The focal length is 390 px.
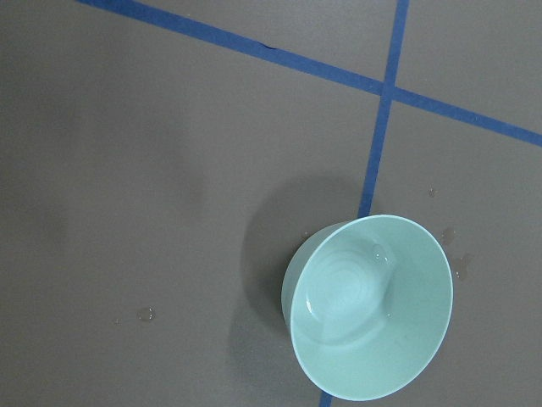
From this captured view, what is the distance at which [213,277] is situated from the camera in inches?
10.11

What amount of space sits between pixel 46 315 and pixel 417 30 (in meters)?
0.31

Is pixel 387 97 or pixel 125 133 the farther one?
pixel 387 97

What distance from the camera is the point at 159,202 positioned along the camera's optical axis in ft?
0.79

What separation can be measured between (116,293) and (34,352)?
54mm

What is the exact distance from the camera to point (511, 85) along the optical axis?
12.79 inches

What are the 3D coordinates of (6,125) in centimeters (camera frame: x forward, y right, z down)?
(21.1, -14.3, -4.3)

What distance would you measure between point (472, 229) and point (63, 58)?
31.8cm

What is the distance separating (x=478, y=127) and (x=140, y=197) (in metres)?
0.27

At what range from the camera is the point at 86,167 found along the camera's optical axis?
0.743 feet

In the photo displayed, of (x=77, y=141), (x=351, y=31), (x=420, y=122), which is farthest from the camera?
(x=420, y=122)

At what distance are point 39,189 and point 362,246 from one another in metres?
0.21

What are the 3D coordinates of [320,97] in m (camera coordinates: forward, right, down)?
(0.270, 0.034, -0.074)

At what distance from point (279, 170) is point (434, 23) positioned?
0.542 feet

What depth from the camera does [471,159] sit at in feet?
1.04

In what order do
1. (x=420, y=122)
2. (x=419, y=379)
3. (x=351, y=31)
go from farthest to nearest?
1. (x=419, y=379)
2. (x=420, y=122)
3. (x=351, y=31)

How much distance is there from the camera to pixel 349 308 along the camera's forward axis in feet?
0.94

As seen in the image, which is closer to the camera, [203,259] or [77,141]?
[77,141]

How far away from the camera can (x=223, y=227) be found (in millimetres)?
256

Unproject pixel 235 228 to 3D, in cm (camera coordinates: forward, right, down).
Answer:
(25.8, -2.3, 1.5)

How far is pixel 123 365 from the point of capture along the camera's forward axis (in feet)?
0.80

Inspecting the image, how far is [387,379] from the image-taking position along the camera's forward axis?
263 mm

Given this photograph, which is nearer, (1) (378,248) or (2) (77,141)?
(2) (77,141)
